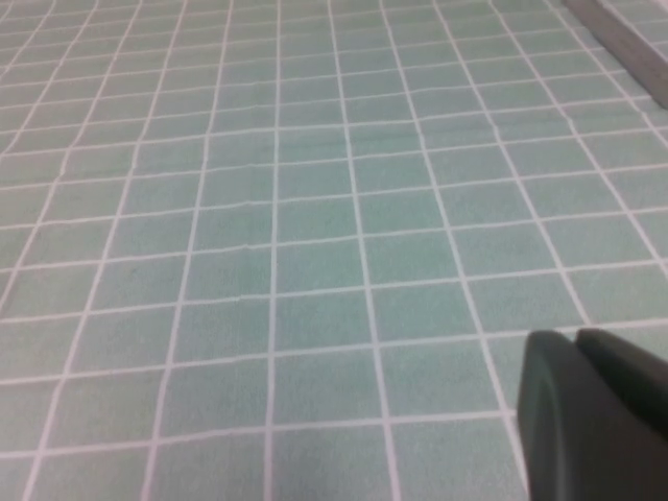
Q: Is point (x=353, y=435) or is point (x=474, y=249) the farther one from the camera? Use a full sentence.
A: Looking at point (x=353, y=435) and point (x=474, y=249), the one further back is point (x=474, y=249).
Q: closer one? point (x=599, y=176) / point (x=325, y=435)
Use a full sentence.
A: Between point (x=599, y=176) and point (x=325, y=435), the one closer to the camera is point (x=325, y=435).
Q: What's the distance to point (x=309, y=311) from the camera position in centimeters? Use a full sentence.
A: From the look of it, point (x=309, y=311) is 32.6 centimetres from the camera.
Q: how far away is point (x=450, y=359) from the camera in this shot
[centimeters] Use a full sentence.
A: The distance between the lens and point (x=450, y=359) is 29.5 centimetres.
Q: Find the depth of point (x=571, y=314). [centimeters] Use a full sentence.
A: The camera is separated from point (x=571, y=314) by 30.9 centimetres.
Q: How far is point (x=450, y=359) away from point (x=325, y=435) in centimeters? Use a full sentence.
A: The distance of point (x=450, y=359) from point (x=325, y=435) is about 6.9 centimetres.
